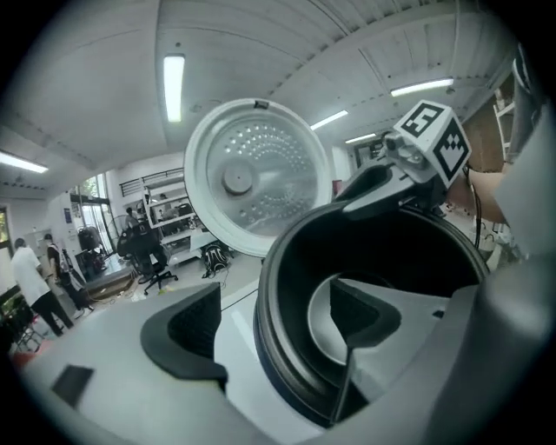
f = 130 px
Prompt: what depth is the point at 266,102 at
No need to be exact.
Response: Approximately 18 centimeters.

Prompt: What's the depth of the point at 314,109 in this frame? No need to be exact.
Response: Around 263 centimeters.

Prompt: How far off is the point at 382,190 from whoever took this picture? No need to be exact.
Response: 13 centimeters.

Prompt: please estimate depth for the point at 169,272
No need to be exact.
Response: 204 centimeters, roughly.

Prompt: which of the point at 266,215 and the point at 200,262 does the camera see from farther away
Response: That would be the point at 200,262.

